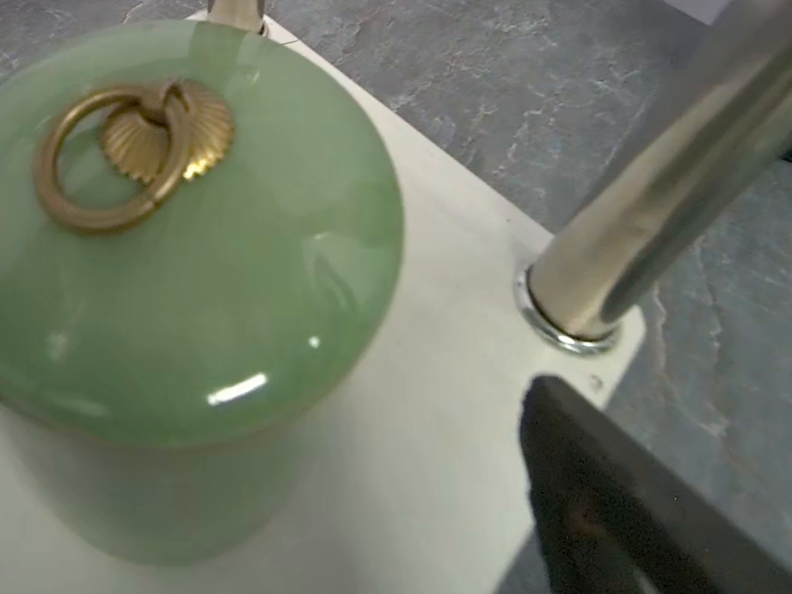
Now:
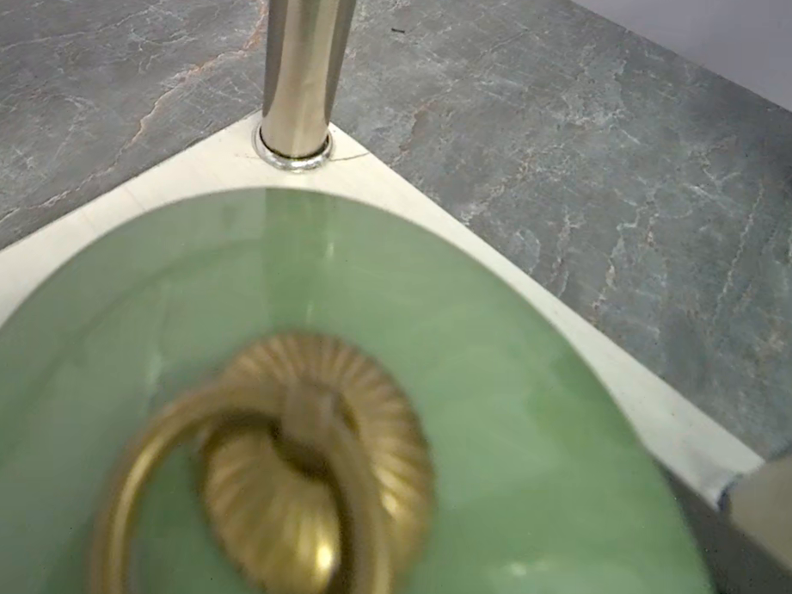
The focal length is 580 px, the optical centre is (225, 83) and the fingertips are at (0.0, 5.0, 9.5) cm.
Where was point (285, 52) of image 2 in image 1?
out of view
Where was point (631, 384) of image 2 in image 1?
[479, 201]
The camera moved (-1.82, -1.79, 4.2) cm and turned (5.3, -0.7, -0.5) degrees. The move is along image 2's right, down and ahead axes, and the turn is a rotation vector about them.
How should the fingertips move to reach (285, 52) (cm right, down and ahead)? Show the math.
Same point in image 1: out of view, so can't triangulate
Estimated depth ≈ 18.8 cm
Right of the camera = (x − centre x) × depth ÷ focal length = (285 − 225) × 18.8 ÷ 580 = 1.9 cm
Down from the camera = (y − centre y) × depth ÷ focal length = (52 − 83) × 18.8 ÷ 580 = -1.0 cm
Offset = (right, down, depth) − fingertips = (1.9, -1.0, 18.8) − (0.0, 5.0, 9.5) = (1.9, -6.0, 9.3) cm
Between the fingers? no
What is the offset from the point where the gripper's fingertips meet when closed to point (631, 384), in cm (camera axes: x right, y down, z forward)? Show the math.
Same point in image 1: (479, 201)
Lens distortion: small
Corrected for the turn = (479, 201) rotated by (-5.3, 0.7, 0.5) degrees = (492, 261)
Disparity in x = 492 − 631 = -139 px
Pixels from centre = 492 − 225 = 267 px
Depth = (focal length × move right − pixels from centre × move ahead) ÷ disparity = (580 × (-1.82) − 267 × 4.2) ÷ (-139) = (-1055.6 − 1121.4) ÷ (-139) = -2177 ÷ (-139) = 15.7 cm
Right of the camera ≈ 11.0 cm
Down from the camera ≈ 7.6 cm
Offset = (right, down, depth) − fingertips = (11.0, 7.6, 15.7) − (0.0, 5.0, 9.5) = (11.0, 2.6, 6.2) cm
Between the fingers? no
